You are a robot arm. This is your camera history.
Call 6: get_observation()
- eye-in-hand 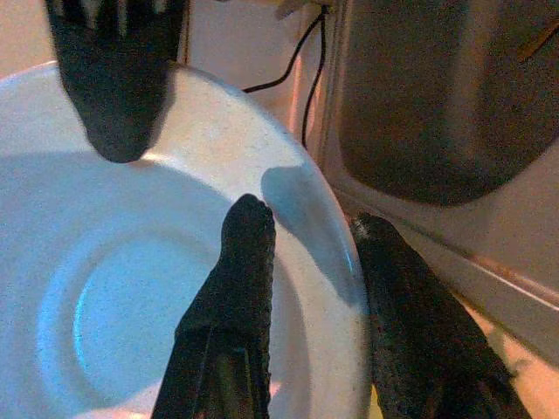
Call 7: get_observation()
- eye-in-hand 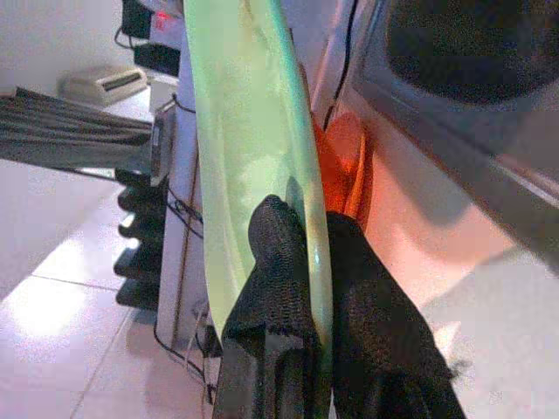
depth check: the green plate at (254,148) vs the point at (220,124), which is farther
point at (220,124)
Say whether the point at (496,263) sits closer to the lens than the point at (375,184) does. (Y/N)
Y
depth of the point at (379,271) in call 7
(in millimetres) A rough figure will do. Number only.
68
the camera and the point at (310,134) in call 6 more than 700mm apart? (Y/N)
N
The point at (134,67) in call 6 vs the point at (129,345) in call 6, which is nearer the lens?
point at (134,67) in call 6
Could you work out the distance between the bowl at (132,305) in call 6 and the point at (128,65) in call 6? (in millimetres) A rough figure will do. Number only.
92
